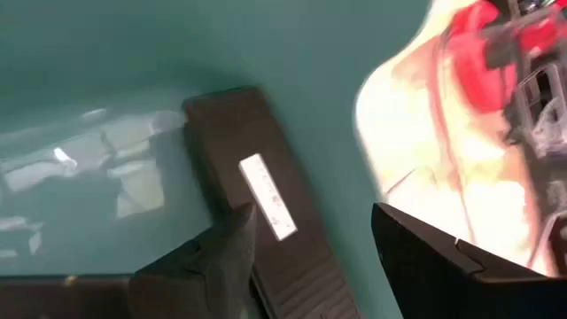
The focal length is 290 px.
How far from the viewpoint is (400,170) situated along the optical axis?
26.5 cm

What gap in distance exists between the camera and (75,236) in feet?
0.378

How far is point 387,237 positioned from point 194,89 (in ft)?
0.361

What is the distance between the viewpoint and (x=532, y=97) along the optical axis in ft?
1.276

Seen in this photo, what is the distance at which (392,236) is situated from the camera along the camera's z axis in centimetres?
8.9

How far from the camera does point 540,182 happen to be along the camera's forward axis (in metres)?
0.493

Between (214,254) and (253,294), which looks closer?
(214,254)

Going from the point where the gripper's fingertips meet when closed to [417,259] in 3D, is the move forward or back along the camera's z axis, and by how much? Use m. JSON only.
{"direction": "back", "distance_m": 0.034}

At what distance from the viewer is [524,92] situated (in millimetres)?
381

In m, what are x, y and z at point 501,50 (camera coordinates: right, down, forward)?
(0.261, -0.134, 0.342)

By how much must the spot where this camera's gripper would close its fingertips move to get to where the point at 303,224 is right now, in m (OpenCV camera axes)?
(-0.001, 0.013, 0.038)

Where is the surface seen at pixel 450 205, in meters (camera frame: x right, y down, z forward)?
(0.183, 0.047, 0.316)

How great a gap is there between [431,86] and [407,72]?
0.047m

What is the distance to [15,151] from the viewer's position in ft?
0.347

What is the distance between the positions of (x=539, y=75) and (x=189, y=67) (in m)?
0.471

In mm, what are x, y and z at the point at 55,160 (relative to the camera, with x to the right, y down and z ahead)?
(-92, -1, 114)

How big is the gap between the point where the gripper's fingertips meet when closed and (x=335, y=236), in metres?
0.063

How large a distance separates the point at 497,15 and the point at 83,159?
45.8 centimetres

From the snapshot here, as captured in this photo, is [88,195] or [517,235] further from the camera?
[517,235]

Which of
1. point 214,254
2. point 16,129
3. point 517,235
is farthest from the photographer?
point 517,235

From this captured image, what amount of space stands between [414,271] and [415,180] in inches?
8.69

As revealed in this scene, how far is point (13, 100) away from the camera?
0.328 feet

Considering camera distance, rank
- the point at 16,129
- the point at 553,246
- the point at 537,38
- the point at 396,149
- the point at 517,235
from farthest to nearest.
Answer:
the point at 553,246 → the point at 517,235 → the point at 537,38 → the point at 396,149 → the point at 16,129

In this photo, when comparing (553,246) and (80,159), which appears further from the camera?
(553,246)

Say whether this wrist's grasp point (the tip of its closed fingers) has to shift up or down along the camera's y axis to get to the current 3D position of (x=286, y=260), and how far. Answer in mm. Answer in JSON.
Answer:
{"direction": "down", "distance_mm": 28}

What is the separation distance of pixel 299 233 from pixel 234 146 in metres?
0.054

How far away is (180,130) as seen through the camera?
5.72 inches
